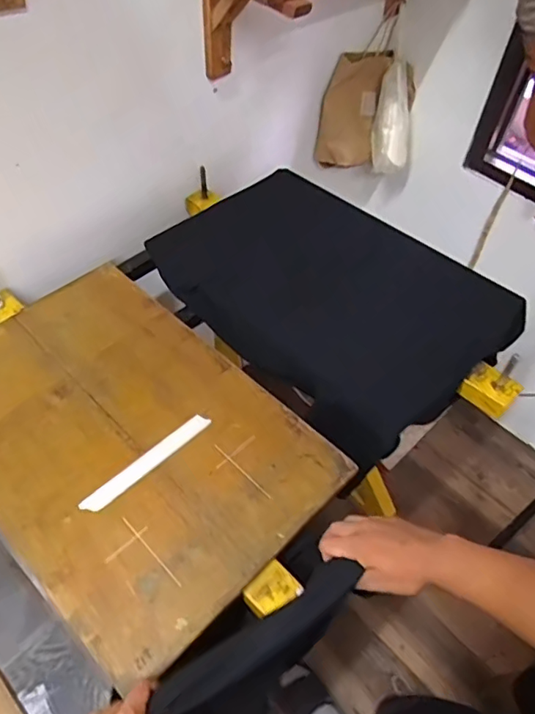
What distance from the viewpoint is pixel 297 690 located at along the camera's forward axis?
126.1 cm

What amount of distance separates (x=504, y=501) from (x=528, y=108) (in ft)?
3.658

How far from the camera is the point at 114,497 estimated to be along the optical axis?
0.727 m

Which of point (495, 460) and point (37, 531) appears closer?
point (37, 531)

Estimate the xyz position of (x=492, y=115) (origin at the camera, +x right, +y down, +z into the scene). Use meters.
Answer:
(0.533, -0.573, 1.268)

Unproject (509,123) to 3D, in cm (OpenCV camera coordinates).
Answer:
(56.0, -54.0, 123.6)

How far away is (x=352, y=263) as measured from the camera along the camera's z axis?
0.971m

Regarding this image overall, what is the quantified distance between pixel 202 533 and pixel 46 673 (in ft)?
2.443

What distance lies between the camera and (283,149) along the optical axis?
1287 mm

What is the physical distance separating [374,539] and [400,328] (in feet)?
1.455

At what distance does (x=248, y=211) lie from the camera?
1.018m

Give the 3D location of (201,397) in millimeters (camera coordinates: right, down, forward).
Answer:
(-103, 63, 827)

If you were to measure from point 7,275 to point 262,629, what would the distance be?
30.44 inches

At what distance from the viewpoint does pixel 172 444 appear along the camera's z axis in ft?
2.543

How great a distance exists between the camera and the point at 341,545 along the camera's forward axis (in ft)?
2.086

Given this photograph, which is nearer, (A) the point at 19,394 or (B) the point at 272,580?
(B) the point at 272,580

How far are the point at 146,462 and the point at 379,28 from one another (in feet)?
3.806

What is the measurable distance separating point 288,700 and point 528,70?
1.475m

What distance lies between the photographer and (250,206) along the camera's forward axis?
3.380ft

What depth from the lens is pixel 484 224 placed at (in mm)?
1388

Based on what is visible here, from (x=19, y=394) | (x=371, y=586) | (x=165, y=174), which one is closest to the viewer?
(x=371, y=586)

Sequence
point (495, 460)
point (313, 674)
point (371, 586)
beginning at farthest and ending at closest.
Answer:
point (495, 460)
point (313, 674)
point (371, 586)
